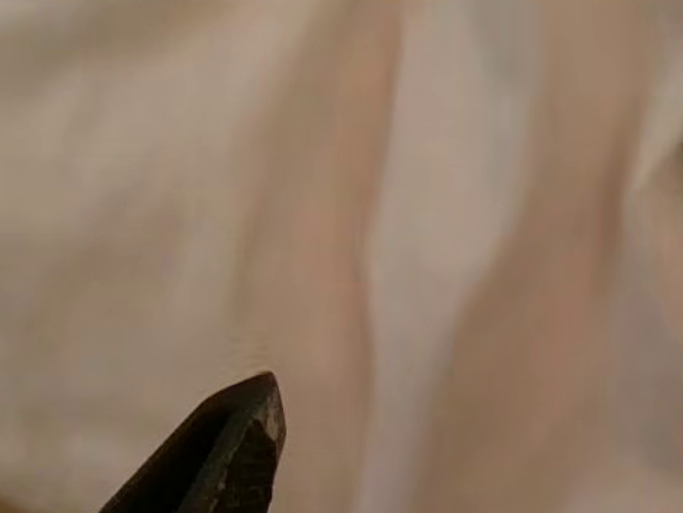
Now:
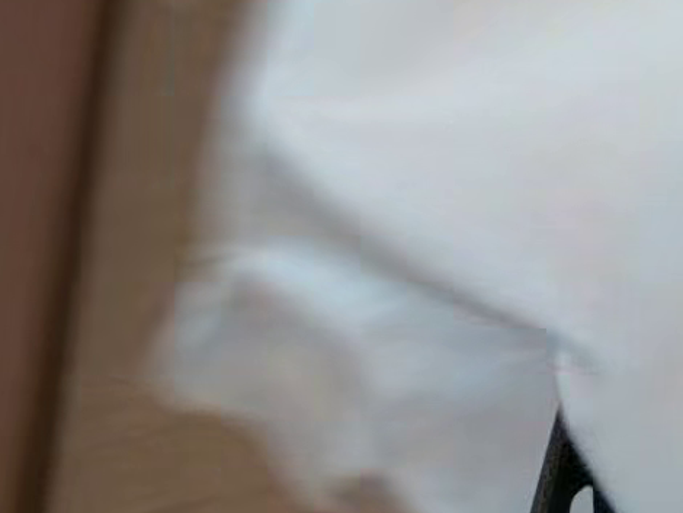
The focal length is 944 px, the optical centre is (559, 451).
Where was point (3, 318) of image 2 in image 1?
out of view
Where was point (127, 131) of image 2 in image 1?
out of view
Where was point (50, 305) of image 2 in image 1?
out of view
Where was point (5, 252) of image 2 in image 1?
out of view
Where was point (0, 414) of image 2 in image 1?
out of view
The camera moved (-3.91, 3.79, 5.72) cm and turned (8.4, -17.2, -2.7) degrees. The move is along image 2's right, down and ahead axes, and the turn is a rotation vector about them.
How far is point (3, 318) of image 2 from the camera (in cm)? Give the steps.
In image 1: out of view, so can't triangulate
Depth ~ 94.4 cm
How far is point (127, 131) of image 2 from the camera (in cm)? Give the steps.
In image 1: out of view, so can't triangulate
Depth ~ 112.2 cm
